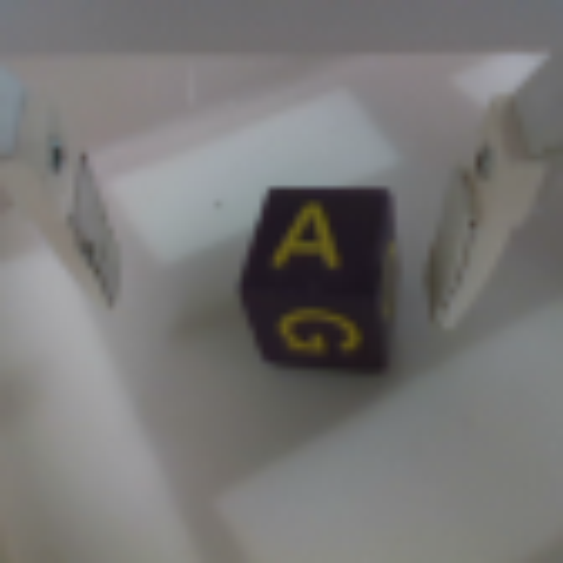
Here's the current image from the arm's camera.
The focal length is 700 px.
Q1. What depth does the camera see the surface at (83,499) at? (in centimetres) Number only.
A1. 15.3

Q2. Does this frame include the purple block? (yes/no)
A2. yes

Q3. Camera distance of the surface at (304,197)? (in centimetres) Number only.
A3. 15.8

